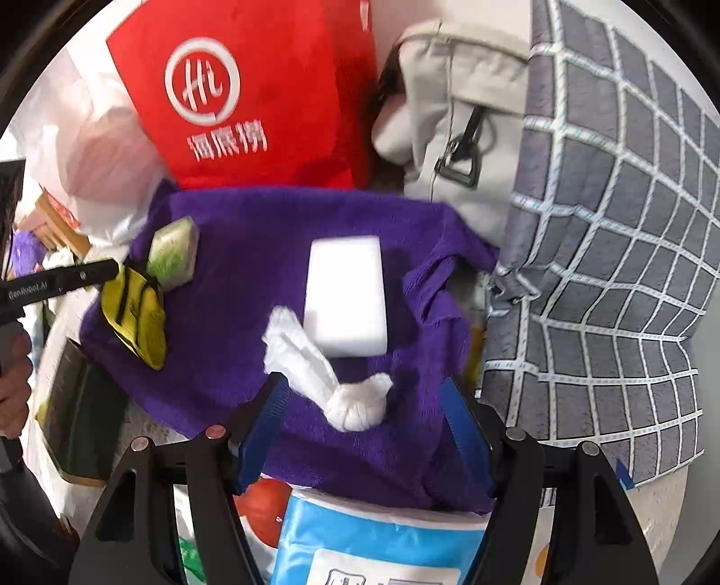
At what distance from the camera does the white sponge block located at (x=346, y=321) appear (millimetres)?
Approximately 162 millimetres.
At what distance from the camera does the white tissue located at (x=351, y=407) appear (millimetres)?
Approximately 142 millimetres.
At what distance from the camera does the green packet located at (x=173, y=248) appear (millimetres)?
Approximately 223 millimetres.
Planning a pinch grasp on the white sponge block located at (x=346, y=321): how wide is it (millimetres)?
48 millimetres
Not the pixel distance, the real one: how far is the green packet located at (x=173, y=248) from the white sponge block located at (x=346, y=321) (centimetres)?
Close to 20.0 centimetres.
